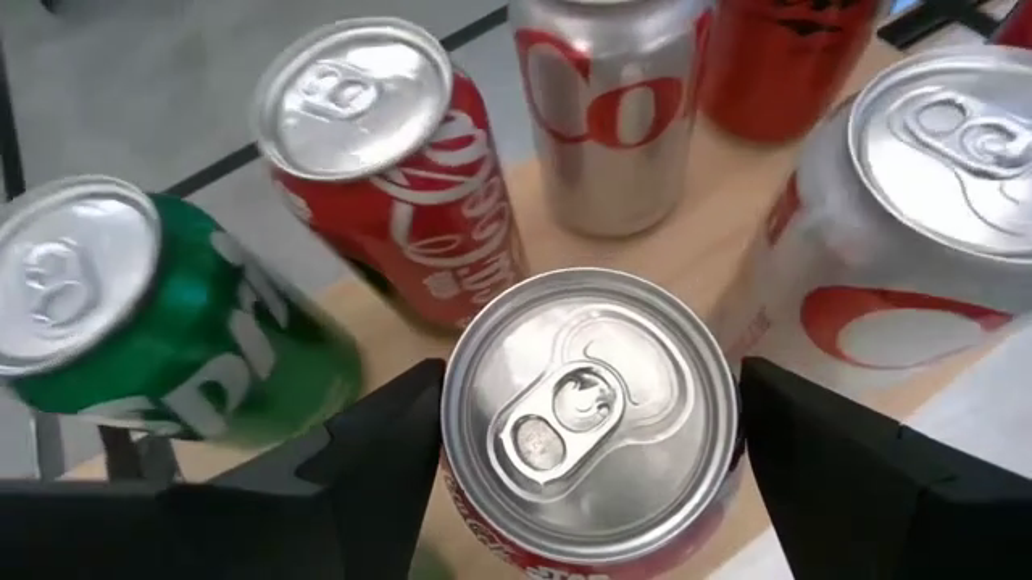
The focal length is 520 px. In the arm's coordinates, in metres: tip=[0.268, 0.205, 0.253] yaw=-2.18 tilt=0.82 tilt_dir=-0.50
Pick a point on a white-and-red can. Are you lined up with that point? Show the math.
White-and-red can: pixel (919, 211)
Going straight down, the gripper lands at: (569, 386)
Offset right in the picture ≈ 0.072 m
Offset up in the picture ≈ 0.028 m
Picture right, in the arm's axes = (cos(yaw), sin(yaw)) = (cos(-2.18), sin(-2.18)) = (-0.572, -0.820)
Picture up, in the arm's axes = (-sin(yaw), cos(yaw)) = (0.820, -0.572)
Move = offset right × picture right + offset up × picture up = 0.072 × (-0.572, -0.820) + 0.028 × (0.820, -0.572) = (-0.018, -0.075) m
Target = tip + move = (0.268, 0.205) + (-0.018, -0.075) = (0.250, 0.130) m
Distance to move = √((-0.018)² + (-0.075)²) = 0.077 m
Lined up (within 0.02 m)? 0.077 ≥ 0.02, so no
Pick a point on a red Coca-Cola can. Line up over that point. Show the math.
Red Coca-Cola can: pixel (589, 410)
Going straight down, the gripper lands at: (569, 386)
Offset right in the picture ≈ 0.004 m
Offset up in the picture ≈ -0.009 m
Picture right, in the arm's axes = (cos(yaw), sin(yaw)) = (cos(-2.18), sin(-2.18)) = (-0.572, -0.820)
Picture up, in the arm's axes = (-sin(yaw), cos(yaw)) = (0.820, -0.572)
Move = offset right × picture right + offset up × picture up = 0.004 × (-0.572, -0.820) + (-0.009) × (0.820, -0.572) = (-0.010, 0.002) m
Target = tip + move = (0.268, 0.205) + (-0.010, 0.002) = (0.258, 0.207) m
Distance to move = √((-0.010)² + 0.002²) = 0.010 m
Lined up before moving (within 0.02 m)? 0.010 < 0.02, so yes
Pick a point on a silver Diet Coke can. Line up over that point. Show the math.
Silver Diet Coke can: pixel (613, 113)
Going straight down, the gripper lands at: (569, 386)
Offset right in the picture ≈ 0.017 m
Offset up in the picture ≈ 0.092 m
Picture right, in the arm's axes = (cos(yaw), sin(yaw)) = (cos(-2.18), sin(-2.18)) = (-0.572, -0.820)
Picture up, in the arm's axes = (-sin(yaw), cos(yaw)) = (0.820, -0.572)
Move = offset right × picture right + offset up × picture up = 0.017 × (-0.572, -0.820) + 0.092 × (0.820, -0.572) = (0.066, -0.067) m
Target = tip + move = (0.268, 0.205) + (0.066, -0.067) = (0.334, 0.138) m
Distance to move = √(0.066² + (-0.067)²) = 0.094 m
Lined up before moving (within 0.02 m)? 0.094 ≥ 0.02, so no
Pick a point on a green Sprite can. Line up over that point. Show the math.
Green Sprite can: pixel (179, 355)
Going straight down, the gripper lands at: (569, 386)
Offset right in the picture ≈ -0.101 m
Offset up in the picture ≈ 0.014 m
Picture right, in the arm's axes = (cos(yaw), sin(yaw)) = (cos(-2.18), sin(-2.18)) = (-0.572, -0.820)
Picture up, in the arm's axes = (-sin(yaw), cos(yaw)) = (0.820, -0.572)
Move = offset right × picture right + offset up × picture up = -0.101 × (-0.572, -0.820) + 0.014 × (0.820, -0.572) = (0.069, 0.075) m
Target = tip + move = (0.268, 0.205) + (0.069, 0.075) = (0.337, 0.280) m
Distance to move = √(0.069² + 0.075²) = 0.102 m
Lined up before moving (within 0.02 m)? 0.102 ≥ 0.02, so no
